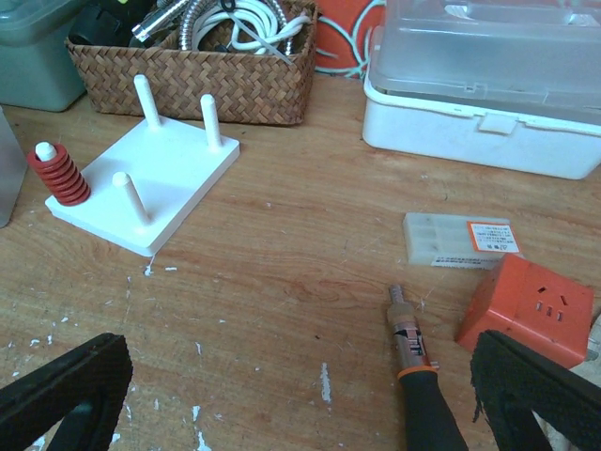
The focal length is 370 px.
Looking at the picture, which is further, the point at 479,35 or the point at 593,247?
the point at 593,247

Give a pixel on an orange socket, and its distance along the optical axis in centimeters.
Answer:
[535,301], 23.9 centimeters

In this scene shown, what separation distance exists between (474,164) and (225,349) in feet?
1.09

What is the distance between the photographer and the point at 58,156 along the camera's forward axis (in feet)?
0.98

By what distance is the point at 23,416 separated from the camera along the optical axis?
6.2 centimetres

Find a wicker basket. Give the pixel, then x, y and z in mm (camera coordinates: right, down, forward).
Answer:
(196, 75), at (-108, -159, 389)

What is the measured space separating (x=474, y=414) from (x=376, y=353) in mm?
76

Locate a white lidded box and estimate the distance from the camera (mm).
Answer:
(488,85), 340 mm

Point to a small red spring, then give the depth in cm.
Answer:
(58,176), 30.5 cm

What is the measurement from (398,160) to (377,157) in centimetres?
2.3

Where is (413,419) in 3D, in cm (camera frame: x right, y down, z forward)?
(7.3, 12.3, 22.6)

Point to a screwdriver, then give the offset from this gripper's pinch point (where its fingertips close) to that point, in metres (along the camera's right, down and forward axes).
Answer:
(418,376), offset (0.080, 0.068, 0.146)

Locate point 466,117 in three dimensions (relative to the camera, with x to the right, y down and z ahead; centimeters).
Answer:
(16.9, -10.6, 36.2)

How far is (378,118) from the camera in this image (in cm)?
38.7

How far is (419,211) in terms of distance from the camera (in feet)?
1.20

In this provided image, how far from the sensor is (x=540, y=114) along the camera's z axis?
1.140 ft

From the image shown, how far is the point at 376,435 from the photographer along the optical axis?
0.783 feet

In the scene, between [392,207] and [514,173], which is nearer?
[392,207]

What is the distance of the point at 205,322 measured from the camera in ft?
0.93

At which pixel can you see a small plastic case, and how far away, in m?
(460,241), 0.321 m

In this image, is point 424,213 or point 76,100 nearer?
point 424,213

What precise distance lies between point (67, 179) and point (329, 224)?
235 millimetres

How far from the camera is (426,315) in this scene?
294 millimetres
